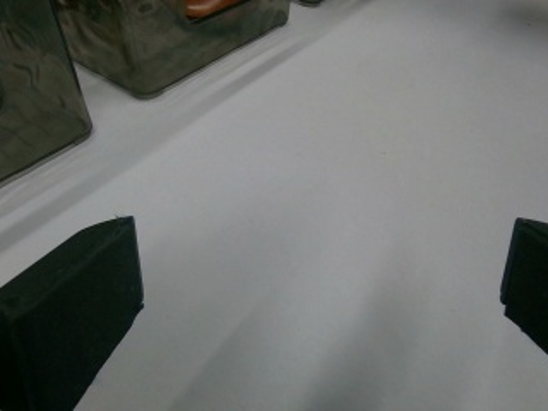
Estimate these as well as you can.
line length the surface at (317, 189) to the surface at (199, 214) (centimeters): 5.9
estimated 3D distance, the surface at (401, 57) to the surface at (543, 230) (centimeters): 24.2
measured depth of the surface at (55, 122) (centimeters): 17.2
